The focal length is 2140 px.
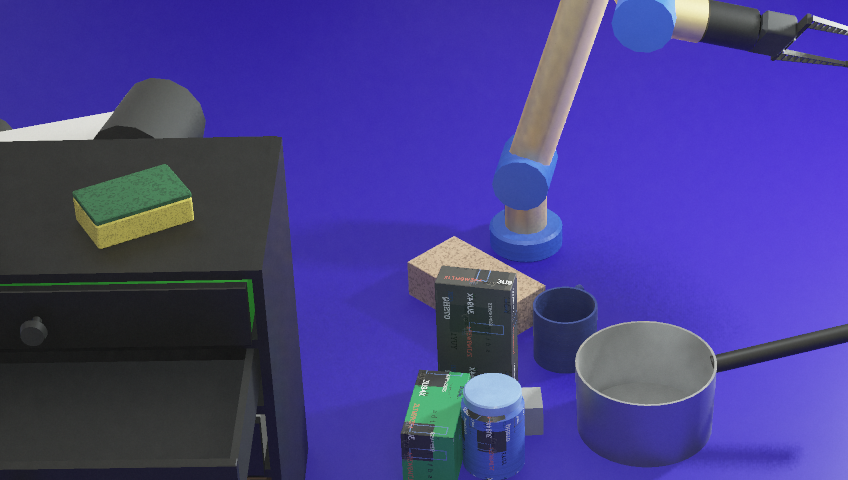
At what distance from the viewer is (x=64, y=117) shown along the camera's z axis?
3312 mm

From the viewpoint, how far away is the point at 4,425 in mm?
2233

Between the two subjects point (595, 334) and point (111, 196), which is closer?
point (111, 196)

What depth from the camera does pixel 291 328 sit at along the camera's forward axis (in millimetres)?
2437

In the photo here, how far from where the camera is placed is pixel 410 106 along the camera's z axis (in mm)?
3302

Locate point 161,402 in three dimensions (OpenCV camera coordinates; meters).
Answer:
(-0.276, 0.171, 2.256)

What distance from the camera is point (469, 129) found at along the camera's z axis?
3.237 metres

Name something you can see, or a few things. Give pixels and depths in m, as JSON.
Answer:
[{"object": "jar", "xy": [493, 426], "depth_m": 2.498}, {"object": "sponge", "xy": [133, 206], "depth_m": 2.197}]

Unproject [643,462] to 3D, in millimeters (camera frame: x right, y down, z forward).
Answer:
(262, 265, 2558)

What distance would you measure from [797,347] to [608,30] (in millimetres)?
1036

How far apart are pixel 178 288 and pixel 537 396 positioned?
0.617 m

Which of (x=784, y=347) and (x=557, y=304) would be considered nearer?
(x=784, y=347)

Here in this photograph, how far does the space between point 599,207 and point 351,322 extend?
0.433m

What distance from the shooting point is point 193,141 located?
7.779 feet

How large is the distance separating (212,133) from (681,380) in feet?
3.056

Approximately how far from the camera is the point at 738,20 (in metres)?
2.637

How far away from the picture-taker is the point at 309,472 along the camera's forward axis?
257.7cm

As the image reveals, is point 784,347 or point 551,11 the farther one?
point 551,11
